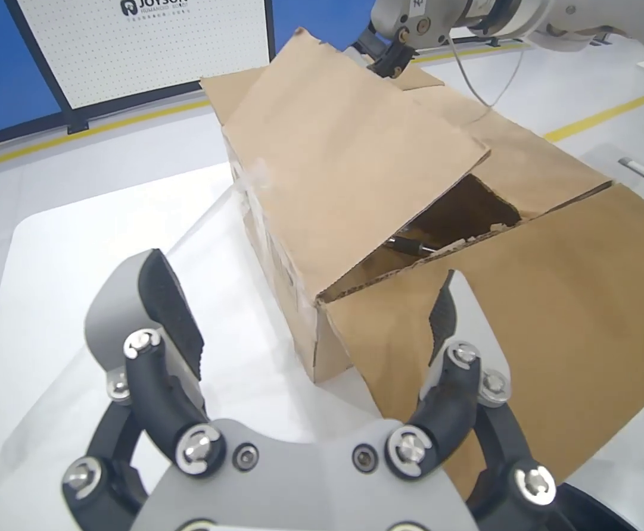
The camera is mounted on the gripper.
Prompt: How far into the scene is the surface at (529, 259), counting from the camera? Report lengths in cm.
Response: 19cm

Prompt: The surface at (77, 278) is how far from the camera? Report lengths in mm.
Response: 354mm

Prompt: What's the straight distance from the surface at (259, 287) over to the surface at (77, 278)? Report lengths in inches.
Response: 10in

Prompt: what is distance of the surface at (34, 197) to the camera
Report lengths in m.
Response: 1.35m

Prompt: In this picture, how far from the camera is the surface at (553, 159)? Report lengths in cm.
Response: 27cm

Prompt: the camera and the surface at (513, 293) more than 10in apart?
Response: no

